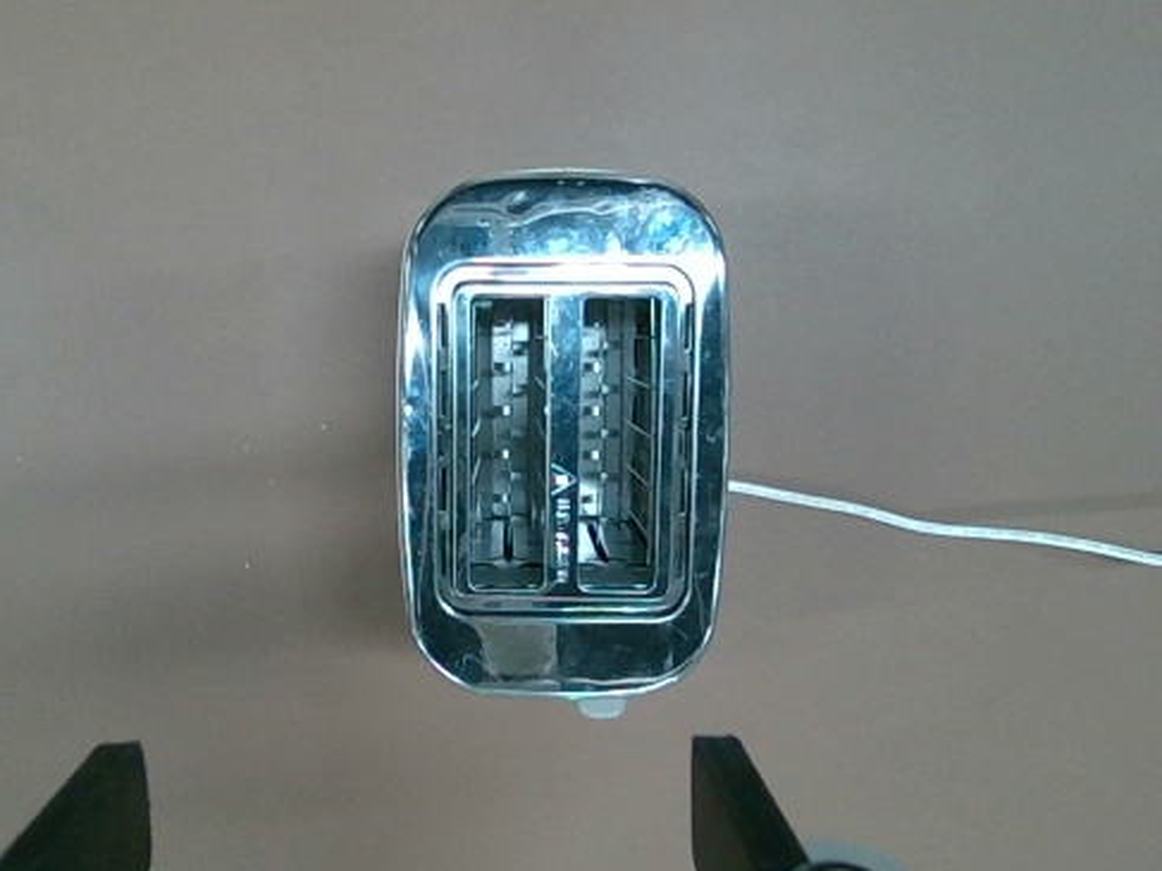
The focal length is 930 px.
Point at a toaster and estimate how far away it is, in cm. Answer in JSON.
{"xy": [569, 464], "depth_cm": 42.0}
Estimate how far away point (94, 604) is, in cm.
62.3
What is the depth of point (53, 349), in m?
0.605
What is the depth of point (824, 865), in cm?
10.9
